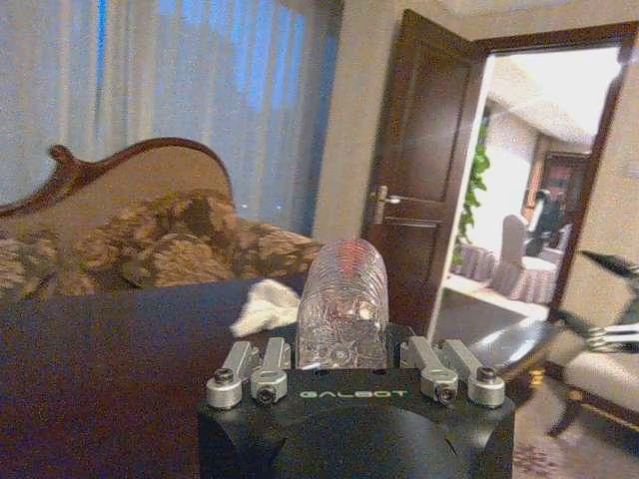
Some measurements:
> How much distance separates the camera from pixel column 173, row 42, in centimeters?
Pixel column 173, row 42 sits about 239.9 centimeters away.
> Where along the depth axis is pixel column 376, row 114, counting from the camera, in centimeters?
Maybe 246.7 centimeters.
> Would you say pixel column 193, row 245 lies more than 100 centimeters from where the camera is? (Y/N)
Y.
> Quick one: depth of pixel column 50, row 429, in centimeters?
The camera is 30.9 centimeters from pixel column 50, row 429.
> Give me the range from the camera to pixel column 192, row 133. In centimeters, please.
Looks like 259.0 centimeters.
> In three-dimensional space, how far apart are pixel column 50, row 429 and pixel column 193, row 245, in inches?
53.9 inches or so.
